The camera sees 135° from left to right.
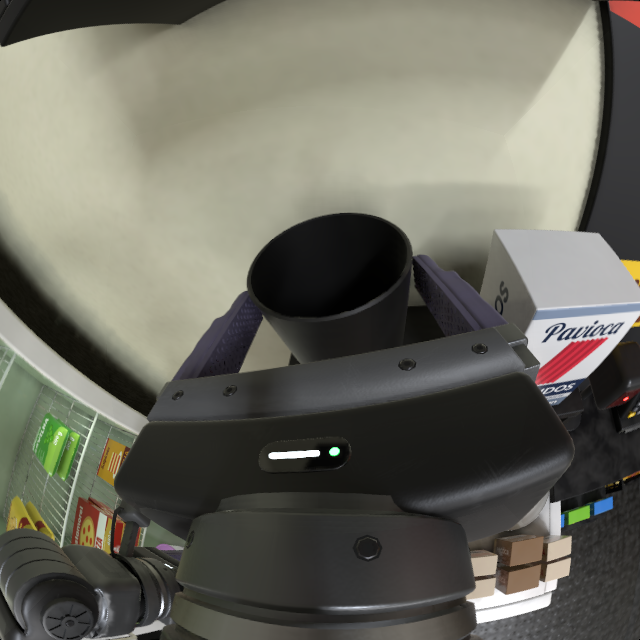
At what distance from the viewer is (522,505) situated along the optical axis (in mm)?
38

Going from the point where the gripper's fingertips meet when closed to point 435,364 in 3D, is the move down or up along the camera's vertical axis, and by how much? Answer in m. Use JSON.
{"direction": "down", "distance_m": 0.033}

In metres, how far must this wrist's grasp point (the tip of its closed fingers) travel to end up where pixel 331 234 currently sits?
0.049

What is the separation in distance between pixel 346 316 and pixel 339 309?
5.21 inches

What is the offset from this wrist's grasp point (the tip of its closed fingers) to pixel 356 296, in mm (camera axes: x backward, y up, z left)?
(-63, 0, -24)

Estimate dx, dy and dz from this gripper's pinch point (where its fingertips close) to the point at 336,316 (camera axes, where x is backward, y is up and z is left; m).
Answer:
(0.056, -0.020, 0.002)

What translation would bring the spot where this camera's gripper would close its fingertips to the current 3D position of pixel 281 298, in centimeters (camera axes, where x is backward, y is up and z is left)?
(-2.4, -0.5, 3.9)

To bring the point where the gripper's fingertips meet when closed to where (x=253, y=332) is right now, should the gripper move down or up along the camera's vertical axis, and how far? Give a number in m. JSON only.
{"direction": "down", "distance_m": 0.030}

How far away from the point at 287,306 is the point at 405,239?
0.106 m

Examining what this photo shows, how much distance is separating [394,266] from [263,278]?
0.306 ft

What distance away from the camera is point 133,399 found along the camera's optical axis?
3.311 feet

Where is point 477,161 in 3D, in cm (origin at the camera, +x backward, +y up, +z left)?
(-16.8, 12.8, -12.7)

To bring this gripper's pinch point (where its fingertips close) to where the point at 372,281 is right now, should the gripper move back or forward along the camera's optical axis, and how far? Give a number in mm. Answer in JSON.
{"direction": "forward", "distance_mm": 40}

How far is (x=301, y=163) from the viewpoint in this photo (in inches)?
7.81

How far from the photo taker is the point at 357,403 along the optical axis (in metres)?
0.060

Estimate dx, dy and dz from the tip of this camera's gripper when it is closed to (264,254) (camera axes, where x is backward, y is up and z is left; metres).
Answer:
(-0.001, 0.024, 0.048)

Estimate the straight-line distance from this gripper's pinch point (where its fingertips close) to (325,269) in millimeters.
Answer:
48

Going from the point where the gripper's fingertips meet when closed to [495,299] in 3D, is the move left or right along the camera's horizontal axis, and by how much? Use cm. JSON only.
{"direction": "right", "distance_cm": 10.8}

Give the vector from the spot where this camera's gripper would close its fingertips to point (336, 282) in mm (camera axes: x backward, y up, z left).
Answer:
(-53, 11, -5)

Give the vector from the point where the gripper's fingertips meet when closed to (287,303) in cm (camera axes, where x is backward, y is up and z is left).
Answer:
(-3.2, -0.9, 3.5)
